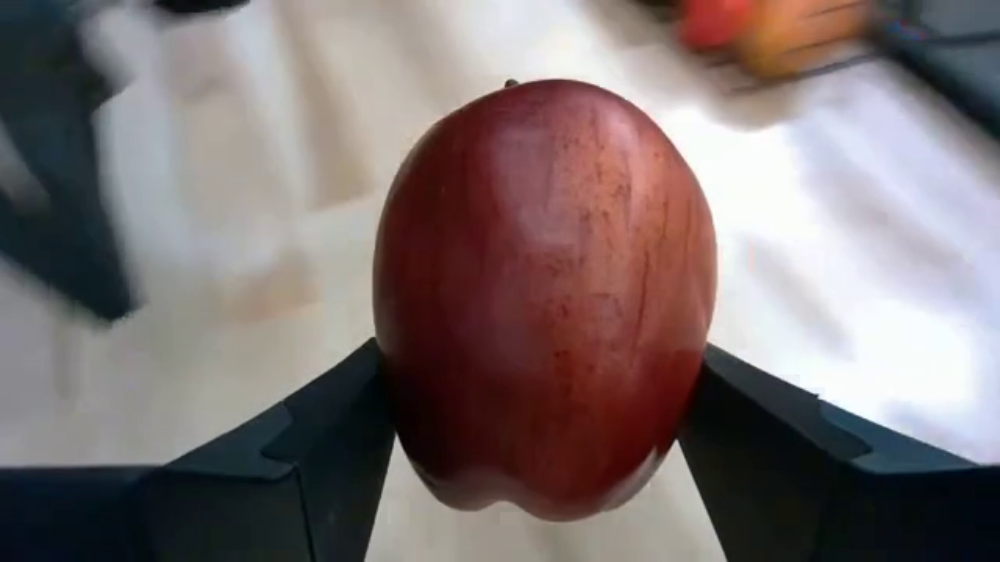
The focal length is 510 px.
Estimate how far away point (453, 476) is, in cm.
8.2
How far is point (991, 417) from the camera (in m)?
0.225
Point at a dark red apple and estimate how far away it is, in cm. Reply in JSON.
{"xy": [547, 244], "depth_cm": 7.2}
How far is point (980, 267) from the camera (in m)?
0.278
